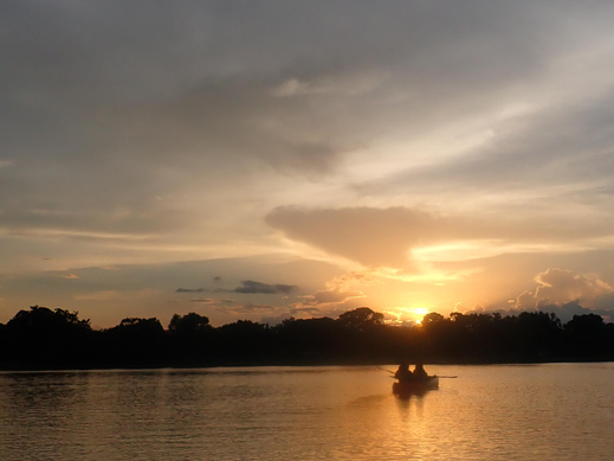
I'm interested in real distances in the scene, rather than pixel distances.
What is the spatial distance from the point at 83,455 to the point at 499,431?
1949 cm

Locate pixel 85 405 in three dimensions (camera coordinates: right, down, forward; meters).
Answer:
(-16.57, 13.18, 53.71)

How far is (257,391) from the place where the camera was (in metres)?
67.0

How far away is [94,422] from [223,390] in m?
28.0

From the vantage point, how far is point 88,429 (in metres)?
38.6

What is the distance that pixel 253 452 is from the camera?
1140 inches

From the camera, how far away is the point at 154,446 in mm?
31626

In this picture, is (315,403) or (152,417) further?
(315,403)

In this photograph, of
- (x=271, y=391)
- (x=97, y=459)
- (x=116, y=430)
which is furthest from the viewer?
(x=271, y=391)

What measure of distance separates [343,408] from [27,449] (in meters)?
23.4

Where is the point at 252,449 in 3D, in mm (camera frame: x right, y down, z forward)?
(-2262, 9162, 29623)

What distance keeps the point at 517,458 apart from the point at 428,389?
126ft

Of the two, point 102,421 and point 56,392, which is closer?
point 102,421

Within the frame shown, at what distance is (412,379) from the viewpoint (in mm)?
63329

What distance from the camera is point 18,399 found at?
60192 millimetres

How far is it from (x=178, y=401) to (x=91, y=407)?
7101 mm

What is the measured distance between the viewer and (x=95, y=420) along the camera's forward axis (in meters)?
43.4

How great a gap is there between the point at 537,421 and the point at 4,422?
3111cm

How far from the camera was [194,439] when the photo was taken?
33.8 metres

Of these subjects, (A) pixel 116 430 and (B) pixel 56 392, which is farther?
(B) pixel 56 392

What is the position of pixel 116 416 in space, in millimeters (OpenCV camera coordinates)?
(-12045, 11801, 45270)

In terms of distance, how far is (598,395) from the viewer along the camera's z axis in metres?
56.3

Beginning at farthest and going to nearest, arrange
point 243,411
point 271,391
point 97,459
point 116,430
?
point 271,391 → point 243,411 → point 116,430 → point 97,459
